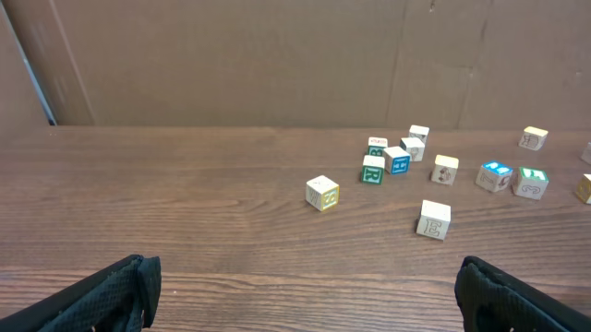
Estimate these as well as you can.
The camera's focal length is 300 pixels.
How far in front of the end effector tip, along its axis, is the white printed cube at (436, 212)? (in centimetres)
20.9 centimetres

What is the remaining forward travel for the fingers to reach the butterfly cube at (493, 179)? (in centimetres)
29.3 centimetres

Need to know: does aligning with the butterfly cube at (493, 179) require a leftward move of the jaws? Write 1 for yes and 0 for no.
0

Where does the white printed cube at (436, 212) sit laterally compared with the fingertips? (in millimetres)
158 millimetres to the right

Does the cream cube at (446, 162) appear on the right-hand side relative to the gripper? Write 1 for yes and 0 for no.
1

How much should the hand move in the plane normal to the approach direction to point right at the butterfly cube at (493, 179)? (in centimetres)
27.3 centimetres to the right and 12.5 centimetres down

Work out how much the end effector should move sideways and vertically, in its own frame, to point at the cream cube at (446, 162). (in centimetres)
21.7 centimetres to the right and 11.3 centimetres down

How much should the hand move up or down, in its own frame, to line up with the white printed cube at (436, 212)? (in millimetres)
122 millimetres down

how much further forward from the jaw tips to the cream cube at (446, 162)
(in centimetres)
32.0 centimetres

